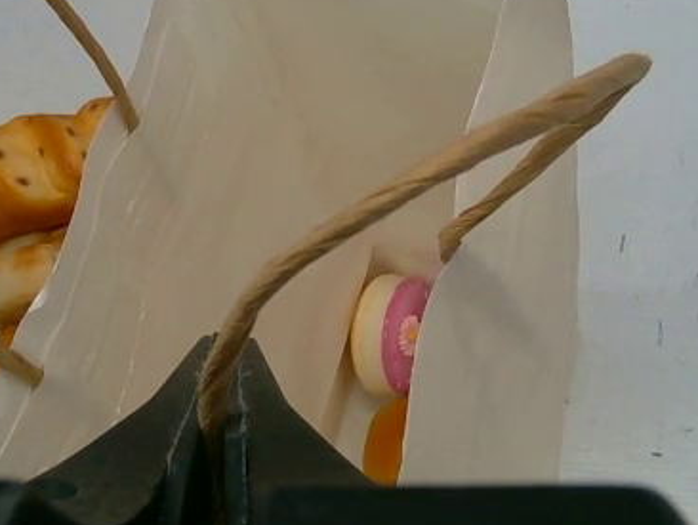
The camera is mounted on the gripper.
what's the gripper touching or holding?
looks like the bag's twisted brown handle
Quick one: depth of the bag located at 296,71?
approx. 27cm
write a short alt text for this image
a robot gripper at the twisted handle of an open paper bag with a pink-iced donut inside.
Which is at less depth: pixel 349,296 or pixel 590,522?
pixel 590,522
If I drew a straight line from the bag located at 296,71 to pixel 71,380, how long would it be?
approx. 15cm
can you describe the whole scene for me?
an open, pale paper bag with twisted brown handles lies on a whitish surface, with a pink-iced donut and something orange inside it. some golden-brown items that look like bread or pastry are at the left edge. the dark jaws of a gripper come in from the bottom, at one of the handles.
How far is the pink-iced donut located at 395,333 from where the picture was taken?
approx. 40cm
